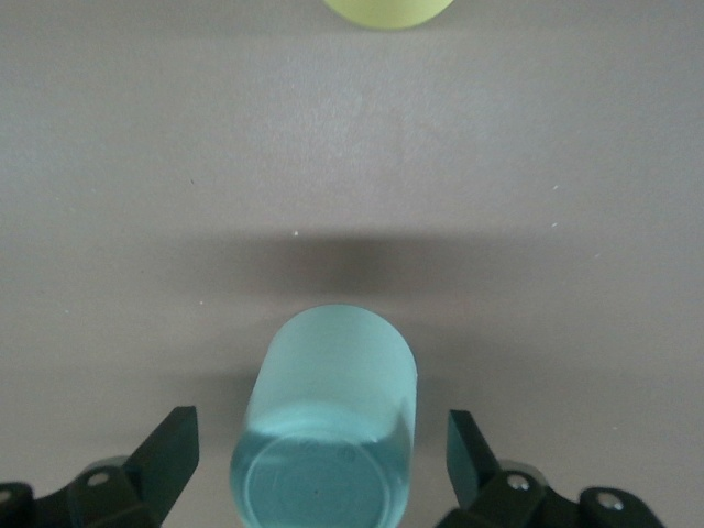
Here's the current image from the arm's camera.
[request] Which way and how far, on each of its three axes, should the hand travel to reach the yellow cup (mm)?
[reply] Reaching the yellow cup means the fingers travel 31 millimeters right, 159 millimeters up and 26 millimeters forward.
